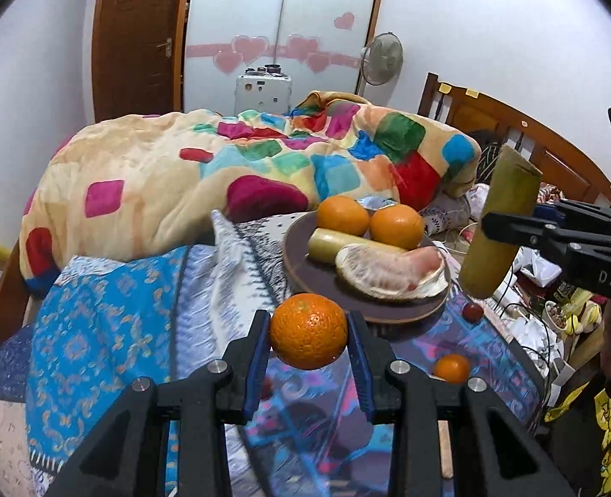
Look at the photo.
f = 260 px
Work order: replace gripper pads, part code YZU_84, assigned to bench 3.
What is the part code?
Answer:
YZU_84
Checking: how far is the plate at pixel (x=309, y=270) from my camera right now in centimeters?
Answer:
It's 27.0 centimetres away.
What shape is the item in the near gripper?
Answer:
It is round, like a ball.
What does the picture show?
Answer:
A robot gripper holds an orange over a bed with patterned cloths, a colorful blanket and a plate of food-like items, with a second gripper holding a greenish cylinder at the right.
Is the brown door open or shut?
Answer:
The brown door appears to be shut.
